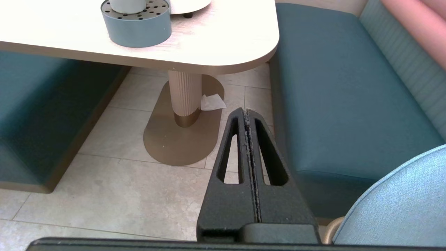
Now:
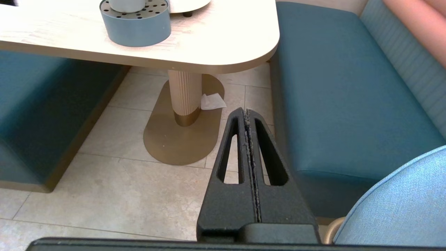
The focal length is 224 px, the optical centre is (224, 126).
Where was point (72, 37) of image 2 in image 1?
[74, 38]
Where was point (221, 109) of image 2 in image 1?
[220, 110]
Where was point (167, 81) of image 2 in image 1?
[167, 81]
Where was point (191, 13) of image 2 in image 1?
[191, 14]
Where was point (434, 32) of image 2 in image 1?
[433, 33]
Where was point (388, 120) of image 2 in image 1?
[387, 121]
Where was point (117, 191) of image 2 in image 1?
[117, 192]
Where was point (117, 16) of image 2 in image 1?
[119, 17]
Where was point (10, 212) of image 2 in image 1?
[10, 213]
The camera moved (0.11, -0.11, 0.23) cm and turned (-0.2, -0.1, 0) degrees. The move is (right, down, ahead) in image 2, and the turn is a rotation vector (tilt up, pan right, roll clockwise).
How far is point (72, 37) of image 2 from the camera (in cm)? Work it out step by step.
Match in image 1: (74, 38)
Lens distortion: small
Corrected for the turn = (74, 38) rotated by (0.2, 0.1, 0) degrees = (74, 37)
Disparity in x = 74 - 72 = 2 px, too small to triangulate
Estimated depth ~ 41.4 cm
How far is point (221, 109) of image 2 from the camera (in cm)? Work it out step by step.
Match in image 1: (220, 110)
Lens distortion: small
Corrected for the turn = (220, 110) rotated by (0.2, 0.1, 0) degrees = (220, 109)
Disparity in x = 220 - 221 = -1 px, too small to triangulate
Estimated depth ~ 127.7 cm
